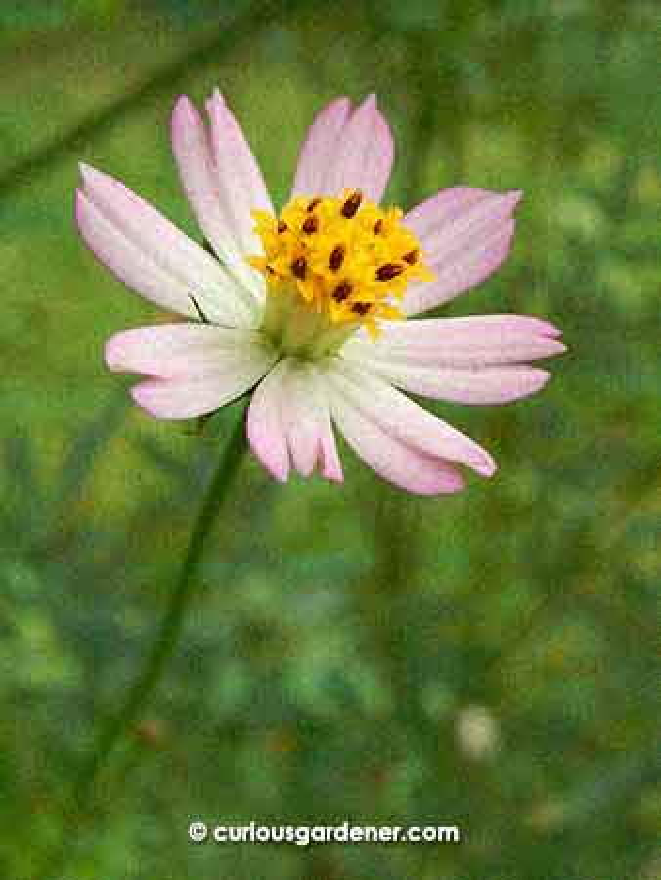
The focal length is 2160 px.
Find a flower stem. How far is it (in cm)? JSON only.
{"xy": [167, 622], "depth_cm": 14.9}
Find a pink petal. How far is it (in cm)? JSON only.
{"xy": [460, 341], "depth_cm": 15.6}
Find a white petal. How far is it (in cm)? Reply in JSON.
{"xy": [214, 194], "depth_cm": 15.8}
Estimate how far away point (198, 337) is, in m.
0.15
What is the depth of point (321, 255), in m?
0.15
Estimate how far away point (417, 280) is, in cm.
16.4
